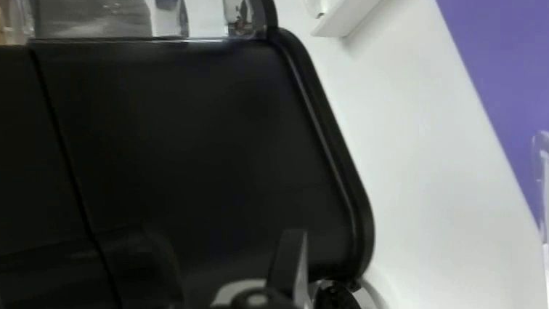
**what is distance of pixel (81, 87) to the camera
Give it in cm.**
I'd estimate 44.5 centimetres.

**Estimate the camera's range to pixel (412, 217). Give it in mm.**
Somewhere near 441 millimetres.

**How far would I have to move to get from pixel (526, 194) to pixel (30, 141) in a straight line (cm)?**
Somewhere around 34.9 centimetres.

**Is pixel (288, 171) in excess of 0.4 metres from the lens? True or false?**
True

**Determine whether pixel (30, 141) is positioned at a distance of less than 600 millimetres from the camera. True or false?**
True

